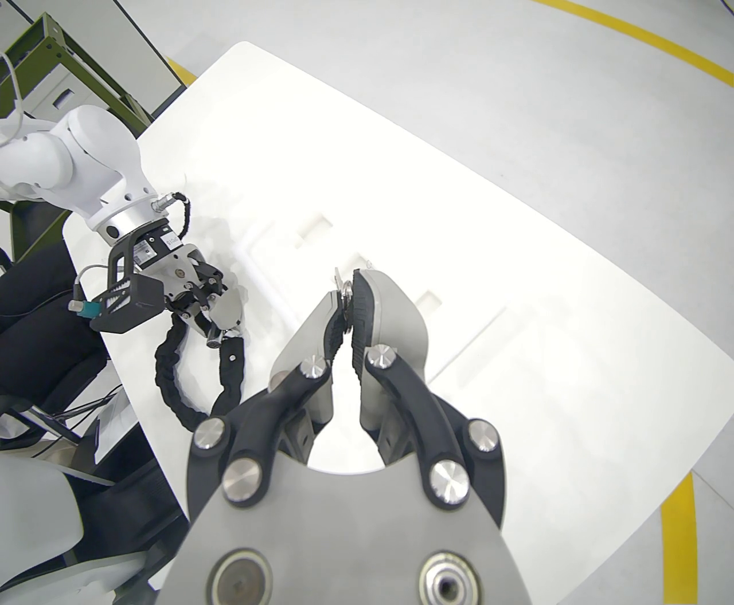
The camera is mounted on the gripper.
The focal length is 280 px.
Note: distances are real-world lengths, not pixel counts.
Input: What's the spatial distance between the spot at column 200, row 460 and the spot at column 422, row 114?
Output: 140.2 centimetres
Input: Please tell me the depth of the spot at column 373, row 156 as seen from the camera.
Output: 41.1 centimetres
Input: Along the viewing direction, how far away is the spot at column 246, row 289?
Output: 41.3 centimetres
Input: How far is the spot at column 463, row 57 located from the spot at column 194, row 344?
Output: 158.7 centimetres
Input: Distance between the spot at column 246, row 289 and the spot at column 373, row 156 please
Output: 27.9 centimetres
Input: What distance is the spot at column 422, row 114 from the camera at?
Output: 115.1 centimetres
